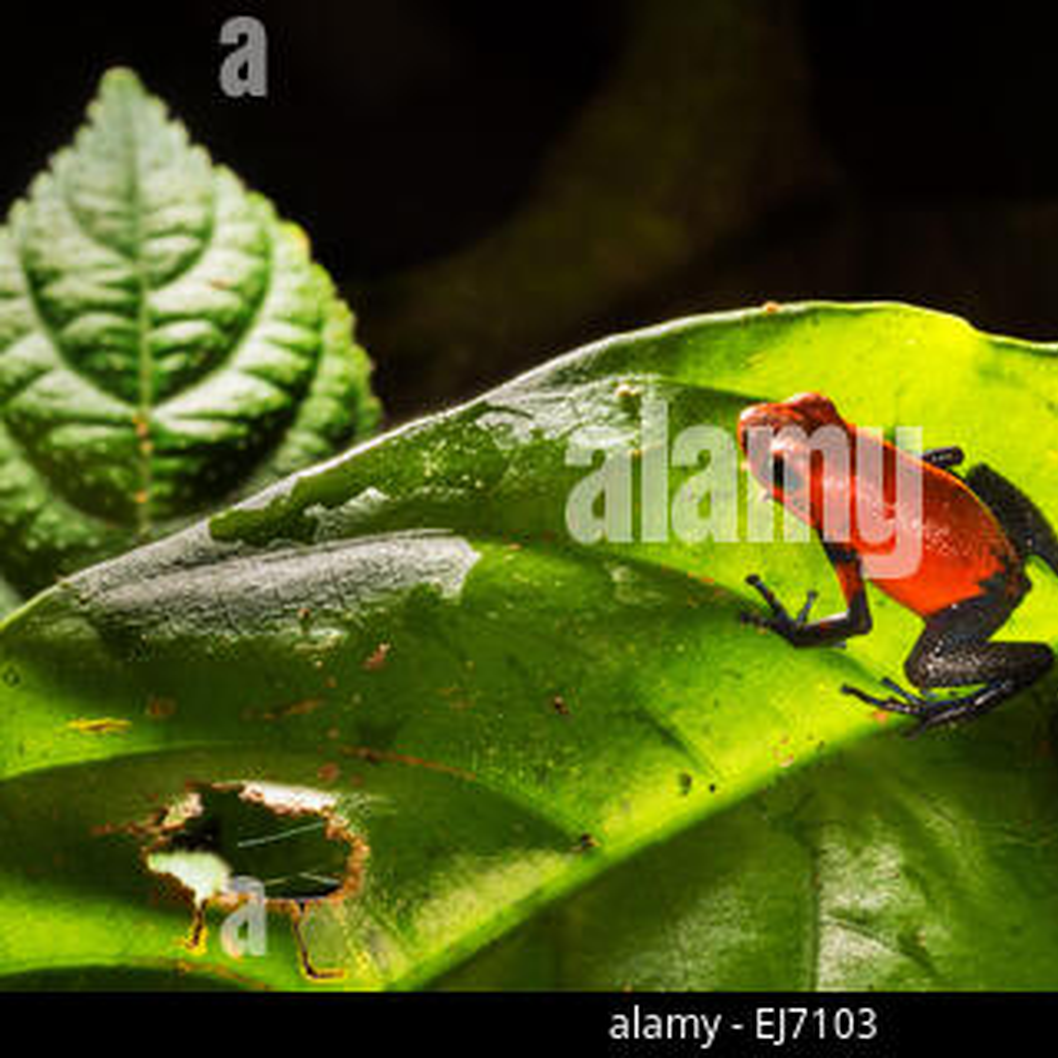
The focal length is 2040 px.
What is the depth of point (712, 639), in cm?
10.9
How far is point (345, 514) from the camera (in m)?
0.10
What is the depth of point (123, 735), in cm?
10.5
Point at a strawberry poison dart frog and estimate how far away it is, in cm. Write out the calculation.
Location: (940, 567)
Endpoints: (762, 405), (1029, 682)
Span in pixels = sqrt((1029 - 762)^2 + (682 - 405)^2) = 385 px
Physical span: about 2.1 cm
Distance = focal length * physical span / span in pixels = 2040 * 2.1 / 385 = 11.1 cm
